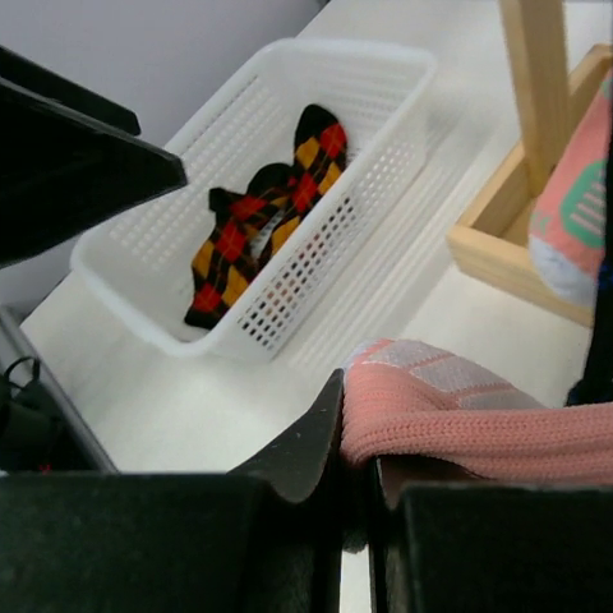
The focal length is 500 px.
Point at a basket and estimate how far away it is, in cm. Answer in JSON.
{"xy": [132, 261], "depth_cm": 54.3}
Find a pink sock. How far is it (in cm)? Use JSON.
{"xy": [422, 401], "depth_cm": 10.6}
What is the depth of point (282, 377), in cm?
45.4
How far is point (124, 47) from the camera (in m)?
0.695
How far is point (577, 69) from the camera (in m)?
0.436
